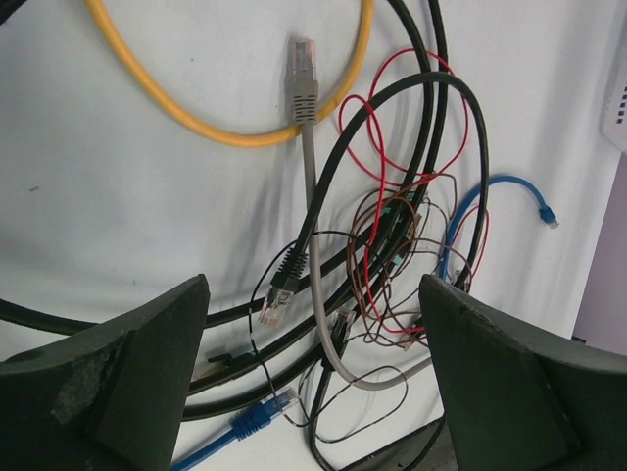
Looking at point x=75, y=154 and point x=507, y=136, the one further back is point x=507, y=136.
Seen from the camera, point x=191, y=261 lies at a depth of 194 mm.
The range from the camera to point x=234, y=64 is 185 mm.
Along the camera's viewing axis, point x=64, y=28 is 141 mm out.
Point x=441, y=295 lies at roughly 123 mm from the camera.
